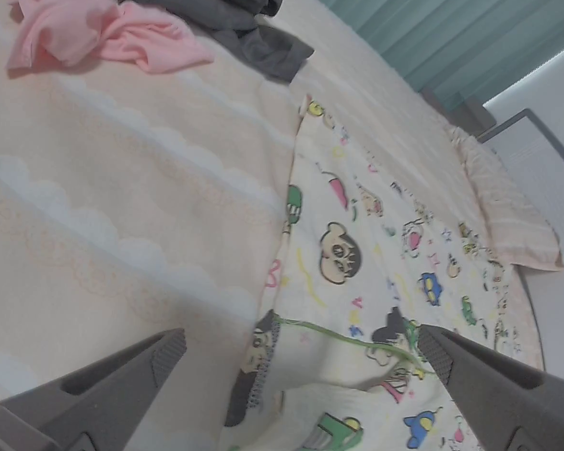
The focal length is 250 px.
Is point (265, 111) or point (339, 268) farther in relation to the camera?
point (265, 111)

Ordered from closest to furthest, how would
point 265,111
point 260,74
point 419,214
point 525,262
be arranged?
1. point 265,111
2. point 260,74
3. point 419,214
4. point 525,262

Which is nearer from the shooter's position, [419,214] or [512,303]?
[419,214]

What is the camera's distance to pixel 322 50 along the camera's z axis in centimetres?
42.2

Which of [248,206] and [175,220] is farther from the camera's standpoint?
[248,206]

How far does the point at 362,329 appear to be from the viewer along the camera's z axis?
0.545 ft

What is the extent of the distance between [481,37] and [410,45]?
447 mm

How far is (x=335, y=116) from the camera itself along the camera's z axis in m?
0.305

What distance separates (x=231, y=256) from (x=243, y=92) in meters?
0.163

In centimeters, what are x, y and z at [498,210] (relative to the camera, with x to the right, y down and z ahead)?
(67.0, -3.8, 60.6)

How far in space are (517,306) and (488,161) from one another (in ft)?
1.969

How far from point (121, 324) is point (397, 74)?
4.063ft

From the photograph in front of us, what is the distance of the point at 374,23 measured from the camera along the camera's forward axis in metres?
1.037

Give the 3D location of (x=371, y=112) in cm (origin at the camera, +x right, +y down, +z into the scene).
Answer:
(15.6, -19.8, 39.3)

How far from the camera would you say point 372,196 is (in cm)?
25.9

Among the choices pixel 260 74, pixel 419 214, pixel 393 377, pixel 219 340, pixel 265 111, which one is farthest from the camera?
pixel 419 214

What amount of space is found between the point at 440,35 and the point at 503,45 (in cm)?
42.9

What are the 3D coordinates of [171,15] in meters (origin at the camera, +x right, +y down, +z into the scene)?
(-0.108, -0.196, 0.178)

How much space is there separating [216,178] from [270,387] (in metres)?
0.130

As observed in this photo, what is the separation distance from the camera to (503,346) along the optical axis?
1.073 ft

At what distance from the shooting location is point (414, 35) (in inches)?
40.74

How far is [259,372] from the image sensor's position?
4.80 inches

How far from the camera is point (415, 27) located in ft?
3.266
